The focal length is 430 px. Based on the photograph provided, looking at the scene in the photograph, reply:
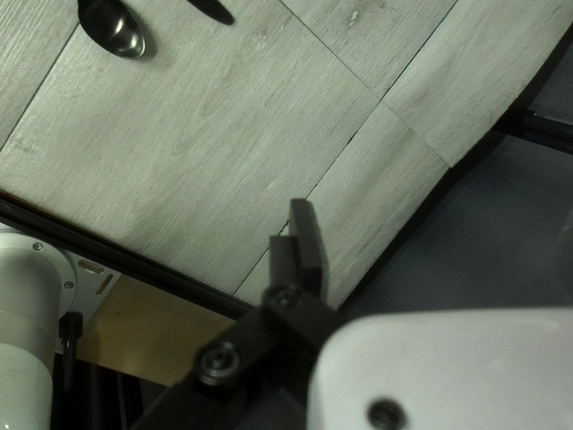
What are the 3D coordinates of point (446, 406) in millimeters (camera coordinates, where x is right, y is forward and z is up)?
(25, 69, -30)

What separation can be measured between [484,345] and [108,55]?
406 millimetres

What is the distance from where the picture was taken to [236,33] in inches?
16.67

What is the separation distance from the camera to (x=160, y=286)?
19.32 inches

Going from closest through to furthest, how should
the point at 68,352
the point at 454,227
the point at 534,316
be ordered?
the point at 534,316 < the point at 68,352 < the point at 454,227

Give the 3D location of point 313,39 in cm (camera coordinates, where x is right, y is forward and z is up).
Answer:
(2.8, 45.7, 18.6)

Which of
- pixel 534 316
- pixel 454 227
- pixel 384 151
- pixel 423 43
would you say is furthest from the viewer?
pixel 454 227

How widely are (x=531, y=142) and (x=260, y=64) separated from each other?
0.45 meters

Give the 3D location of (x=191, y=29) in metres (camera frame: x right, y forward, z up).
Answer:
(-0.091, 0.406, 0.178)

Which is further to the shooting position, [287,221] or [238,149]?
[287,221]

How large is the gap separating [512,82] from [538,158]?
0.13m

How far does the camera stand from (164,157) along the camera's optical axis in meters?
0.45

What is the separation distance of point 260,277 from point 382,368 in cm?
49.5

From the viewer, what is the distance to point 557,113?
2.132ft

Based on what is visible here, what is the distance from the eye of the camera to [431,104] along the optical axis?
1.805ft

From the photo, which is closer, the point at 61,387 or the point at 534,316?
the point at 534,316

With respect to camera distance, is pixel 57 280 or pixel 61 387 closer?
pixel 57 280

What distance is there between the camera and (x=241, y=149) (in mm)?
477

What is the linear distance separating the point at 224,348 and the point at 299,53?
0.41 meters

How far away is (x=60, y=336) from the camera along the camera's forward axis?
0.47 metres

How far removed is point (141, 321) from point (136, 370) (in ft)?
0.26

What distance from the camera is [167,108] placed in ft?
1.40

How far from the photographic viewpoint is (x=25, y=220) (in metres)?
0.42
